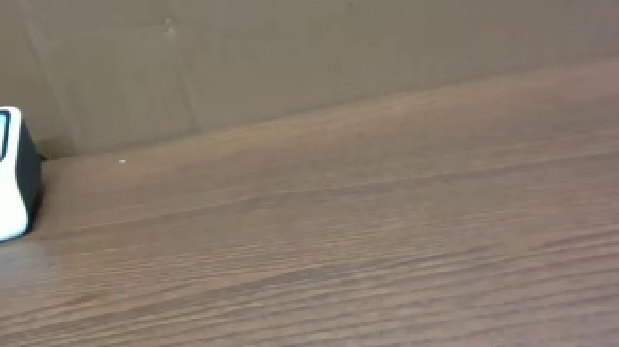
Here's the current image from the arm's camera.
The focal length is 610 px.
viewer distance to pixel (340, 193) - 0.49 m
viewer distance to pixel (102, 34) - 0.60 m
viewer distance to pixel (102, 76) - 0.63 m
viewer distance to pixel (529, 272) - 0.38 m
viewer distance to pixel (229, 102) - 0.64 m
